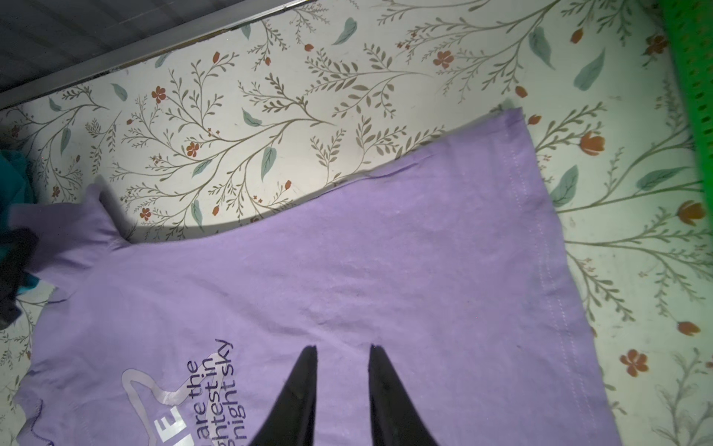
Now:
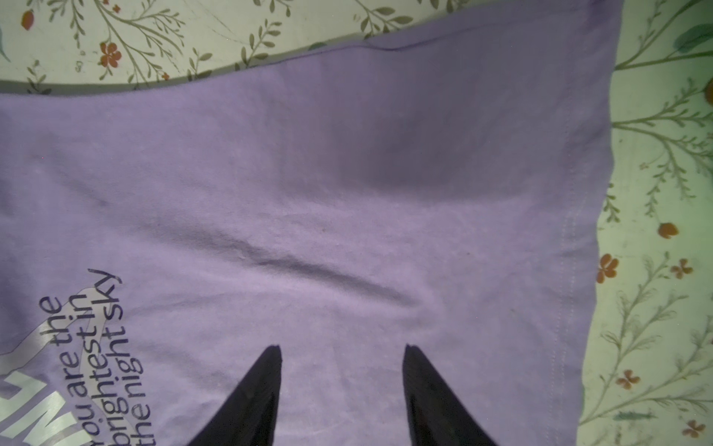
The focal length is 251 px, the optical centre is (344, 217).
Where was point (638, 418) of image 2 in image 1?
out of view
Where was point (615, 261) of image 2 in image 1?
[643, 356]
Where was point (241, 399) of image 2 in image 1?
on the gripper
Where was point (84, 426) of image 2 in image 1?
out of view
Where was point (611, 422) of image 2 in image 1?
out of view
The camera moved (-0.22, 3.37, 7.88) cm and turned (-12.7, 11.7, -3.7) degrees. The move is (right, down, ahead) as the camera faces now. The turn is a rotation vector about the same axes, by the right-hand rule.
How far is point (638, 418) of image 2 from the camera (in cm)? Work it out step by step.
In image 1: out of view, so can't triangulate
Depth ≈ 17.2 cm
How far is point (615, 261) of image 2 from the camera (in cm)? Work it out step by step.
In image 1: (643, 356)
Lens distortion: small, but non-square pixels can throw off triangulation
Depth ≈ 15.4 cm
